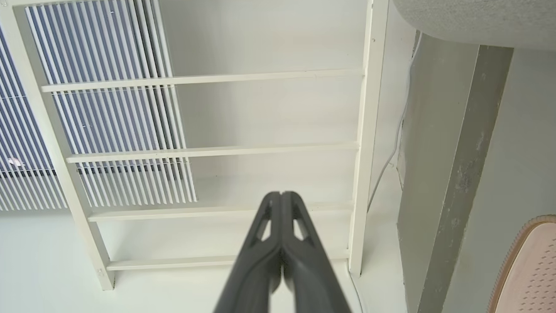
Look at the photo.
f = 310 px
(1) Let me know the depth of the laundry basket at (x=530, y=284).
a. 46.0 centimetres
b. 69.9 centimetres
Solution: a
(2) Let me know the depth of the point at (x=517, y=115).
a. 60.9 centimetres
b. 39.4 centimetres
Solution: a
(3) Let me know the depth of the point at (x=525, y=251).
a. 43.6 centimetres
b. 26.3 centimetres
c. 72.2 centimetres
d. 119.4 centimetres
Solution: a
(4) Let me know the depth of the point at (x=112, y=284).
a. 48.7 centimetres
b. 214.8 centimetres
c. 102.2 centimetres
Solution: c
(5) Let me know the depth of the point at (x=10, y=156).
a. 105.6 centimetres
b. 62.6 centimetres
c. 37.1 centimetres
d. 178.3 centimetres
Solution: a
(6) Let me know the depth of the point at (x=82, y=141).
a. 88.5 centimetres
b. 58.3 centimetres
c. 134.4 centimetres
Solution: a
(7) In this picture, how far from the camera is the point at (x=293, y=10)?
a. 162.9 centimetres
b. 95.2 centimetres
Solution: b
(8) Estimate how far from the lens the point at (x=108, y=260) is.
a. 101.0 centimetres
b. 206.6 centimetres
Solution: a
